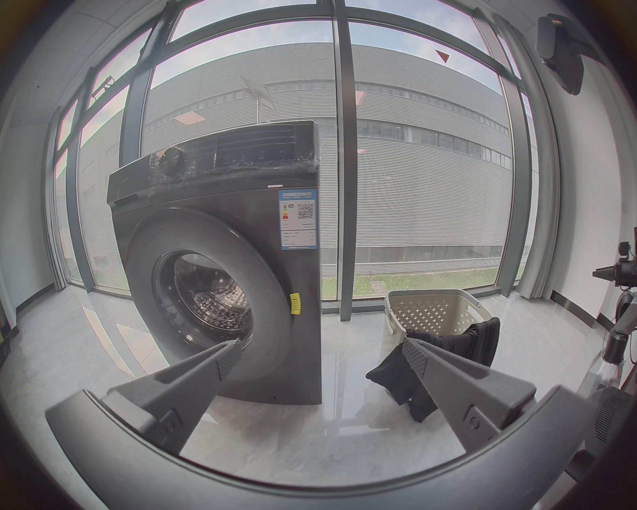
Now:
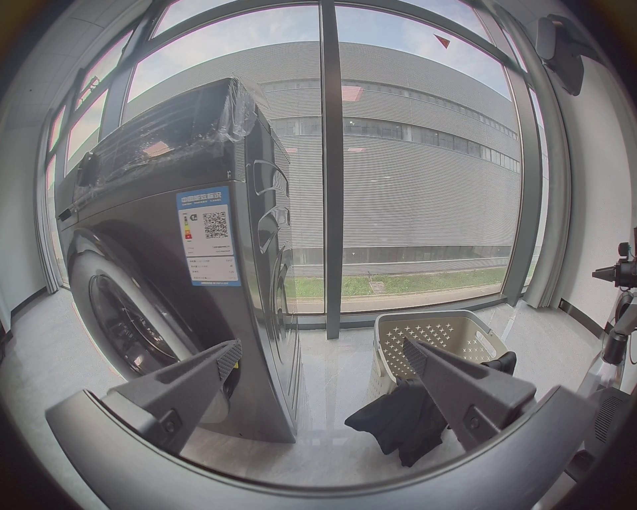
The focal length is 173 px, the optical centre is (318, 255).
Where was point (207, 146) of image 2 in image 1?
[306, 165]
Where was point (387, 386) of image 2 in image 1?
[398, 339]
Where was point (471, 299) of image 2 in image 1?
[467, 289]
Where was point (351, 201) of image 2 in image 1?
[361, 201]
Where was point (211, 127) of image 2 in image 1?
[309, 155]
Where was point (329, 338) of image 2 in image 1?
[342, 320]
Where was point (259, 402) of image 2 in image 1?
[305, 350]
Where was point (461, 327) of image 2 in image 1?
[455, 303]
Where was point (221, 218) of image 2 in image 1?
[310, 207]
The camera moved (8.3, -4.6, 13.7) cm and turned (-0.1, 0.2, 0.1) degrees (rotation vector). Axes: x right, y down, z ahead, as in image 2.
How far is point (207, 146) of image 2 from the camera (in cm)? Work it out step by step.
In image 1: (306, 165)
Lens distortion: too large to triangulate
Depth ~ 12.8 cm
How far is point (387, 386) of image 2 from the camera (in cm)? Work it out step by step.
In image 1: (398, 339)
Lens distortion: too large to triangulate
Depth ~ 31.1 cm
